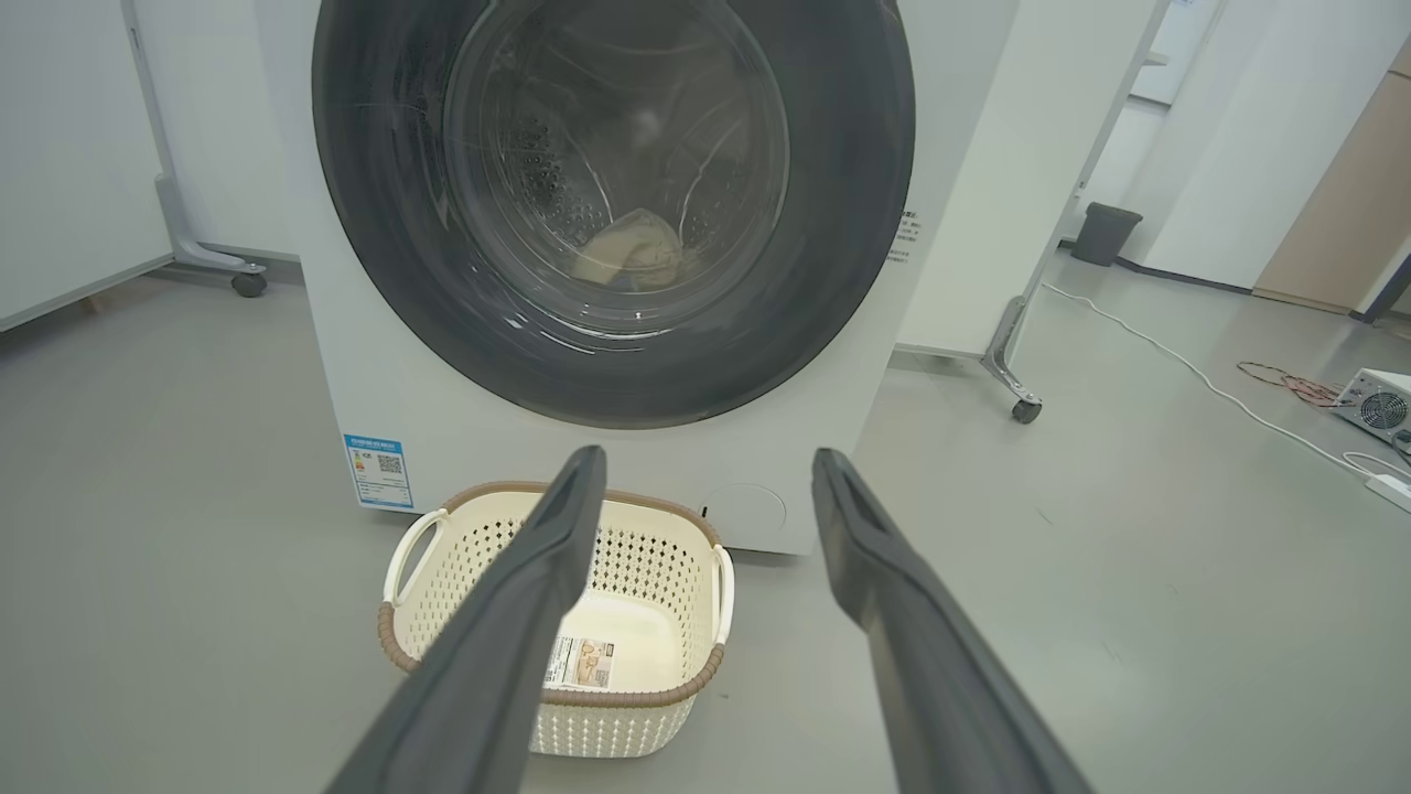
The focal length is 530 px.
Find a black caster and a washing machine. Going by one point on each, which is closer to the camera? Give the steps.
Black caster: at (247, 282), depth ≈ 119.3 cm
Washing machine: at (620, 185), depth ≈ 56.0 cm
Compare the depths: 56.0 < 119.3
Answer: washing machine
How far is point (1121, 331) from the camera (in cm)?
212.7
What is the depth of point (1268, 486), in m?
1.201
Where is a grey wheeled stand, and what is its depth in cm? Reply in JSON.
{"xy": [189, 251], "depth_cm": 116.0}
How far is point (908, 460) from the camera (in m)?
1.059
